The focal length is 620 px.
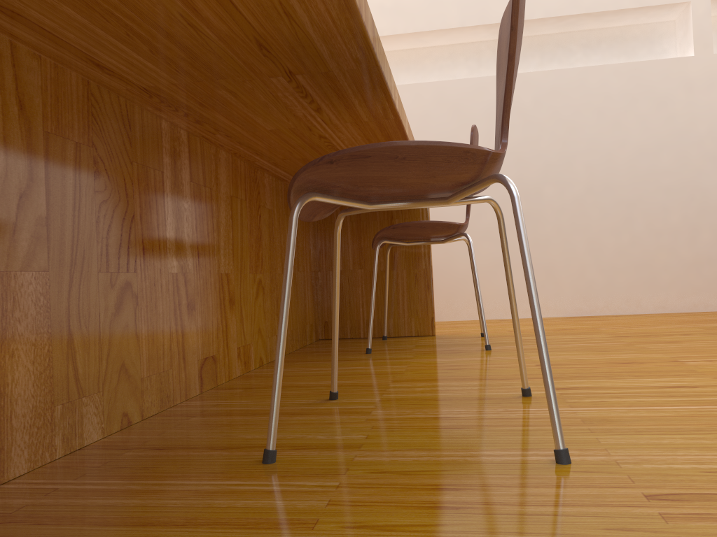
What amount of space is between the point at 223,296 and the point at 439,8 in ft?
7.45

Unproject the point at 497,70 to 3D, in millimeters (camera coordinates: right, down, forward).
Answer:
(248, -353, 1107)

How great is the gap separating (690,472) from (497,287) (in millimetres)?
2416

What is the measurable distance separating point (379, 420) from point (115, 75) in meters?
0.68

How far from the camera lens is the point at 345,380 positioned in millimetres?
1413

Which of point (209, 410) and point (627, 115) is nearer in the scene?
point (209, 410)

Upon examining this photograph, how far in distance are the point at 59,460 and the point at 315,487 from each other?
0.40m

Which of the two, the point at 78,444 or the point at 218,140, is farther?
the point at 218,140

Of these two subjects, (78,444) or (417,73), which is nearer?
(78,444)

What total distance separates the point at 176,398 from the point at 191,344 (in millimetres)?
125

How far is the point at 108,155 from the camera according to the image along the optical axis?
3.33ft

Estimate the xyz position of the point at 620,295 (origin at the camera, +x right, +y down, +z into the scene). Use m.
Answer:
(1.25, 0.13, 2.97)

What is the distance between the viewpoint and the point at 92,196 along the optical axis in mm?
963

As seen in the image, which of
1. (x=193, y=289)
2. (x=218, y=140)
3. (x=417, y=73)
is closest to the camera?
(x=193, y=289)

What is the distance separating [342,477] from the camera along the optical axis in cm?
71

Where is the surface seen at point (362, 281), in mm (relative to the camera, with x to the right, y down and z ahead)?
(15, 50, 2397)

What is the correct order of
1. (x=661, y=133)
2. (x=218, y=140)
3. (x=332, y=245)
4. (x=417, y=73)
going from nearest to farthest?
(x=218, y=140) → (x=332, y=245) → (x=661, y=133) → (x=417, y=73)

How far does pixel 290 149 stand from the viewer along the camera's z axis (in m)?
1.54

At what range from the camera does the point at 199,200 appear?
4.47 ft

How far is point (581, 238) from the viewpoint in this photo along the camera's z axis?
3.00 meters

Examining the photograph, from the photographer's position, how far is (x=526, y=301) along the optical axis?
3039mm

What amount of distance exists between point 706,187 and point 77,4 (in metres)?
2.94

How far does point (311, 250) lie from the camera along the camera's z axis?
237 cm
